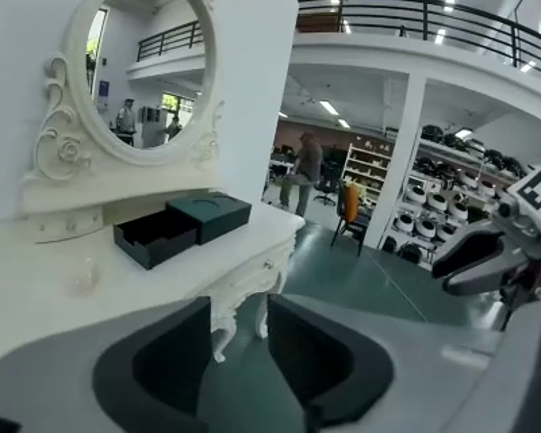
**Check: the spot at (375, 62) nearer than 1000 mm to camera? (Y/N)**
N

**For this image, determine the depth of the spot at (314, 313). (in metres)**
0.076 m

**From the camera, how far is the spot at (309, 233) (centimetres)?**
294.7 cm

